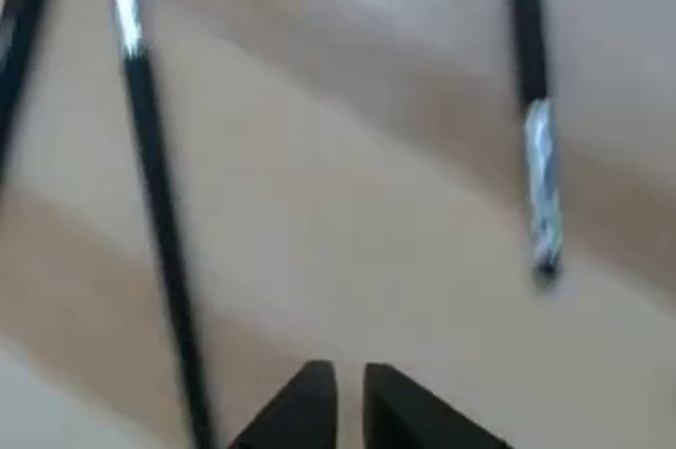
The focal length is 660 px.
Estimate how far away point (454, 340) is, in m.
0.149
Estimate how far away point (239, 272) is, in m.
0.154
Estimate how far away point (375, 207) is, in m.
0.148
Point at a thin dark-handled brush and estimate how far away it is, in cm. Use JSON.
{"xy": [527, 27], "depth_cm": 13.9}
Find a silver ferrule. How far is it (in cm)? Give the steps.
Location: (541, 160)
Endpoints: (537, 100), (548, 269)
Size in pixels = sqrt((548 - 537)^2 + (269 - 100)^2) = 169 px
Actual size: about 3.7 cm
Depth = focal length * actual size / size in pixels = 660 * 3.7 / 169 = 14.4 cm
